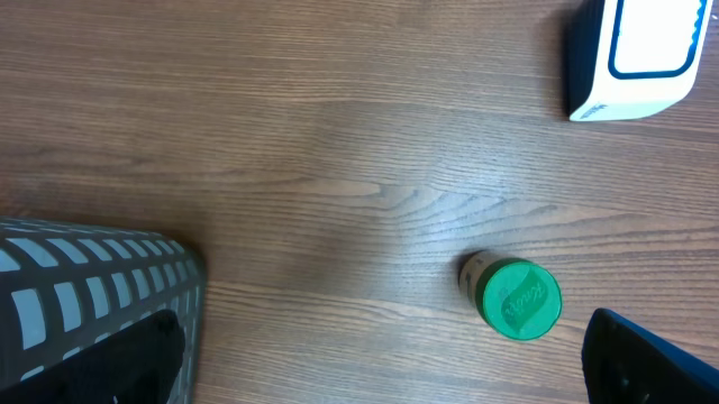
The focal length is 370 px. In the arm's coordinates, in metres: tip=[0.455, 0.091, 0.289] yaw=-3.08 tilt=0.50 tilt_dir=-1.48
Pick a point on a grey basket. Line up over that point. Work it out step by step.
Grey basket: at (91, 276)
Spot straight below the gripper: (363, 247)
Error right in the image ~ -0.150 m
Error up in the image ~ -0.004 m
Image right, in the arm's axes = (cos(yaw), sin(yaw)) = (cos(-3.08), sin(-3.08)) = (-0.998, -0.062)
Image up, in the arm's axes = (-sin(yaw), cos(yaw)) = (0.062, -0.998)
Move = error right * image right + error up * image up = -0.150 * (-0.998, -0.062) + (-0.004) * (0.062, -0.998) = (0.149, 0.013) m
Goal = tip + move = (0.455, 0.091) + (0.149, 0.013) = (0.604, 0.104) m
Length of the move = sqrt(0.149**2 + 0.013**2) = 0.150 m
Lined up already (within 0.02 m)? 0.150 >= 0.02, so no
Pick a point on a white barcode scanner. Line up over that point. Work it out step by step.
White barcode scanner: at (635, 38)
Spot straight below the gripper: (363, 247)
Error right in the image ~ 0.231 m
Error up in the image ~ 0.186 m
Image right, in the arm's axes = (cos(yaw), sin(yaw)) = (cos(-3.08), sin(-3.08)) = (-0.998, -0.062)
Image up, in the arm's axes = (-sin(yaw), cos(yaw)) = (0.062, -0.998)
Move = error right * image right + error up * image up = 0.231 * (-0.998, -0.062) + 0.186 * (0.062, -0.998) = (-0.219, -0.200) m
Goal = tip + move = (0.455, 0.091) + (-0.219, -0.200) = (0.236, -0.109) m
Length of the move = sqrt((-0.219)**2 + (-0.200)**2) = 0.297 m
Lined up already (within 0.02 m)? 0.297 >= 0.02, so no
